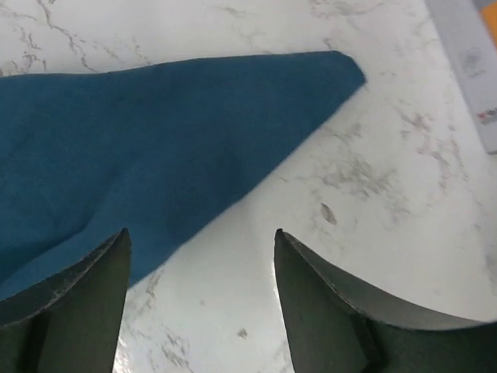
What's the horizontal offset of the cloth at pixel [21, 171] from the tool tip in this view, in centimeters? No need to be exact.
10 to the left
After going 4 cm forward, am I still short of the cloth?
yes
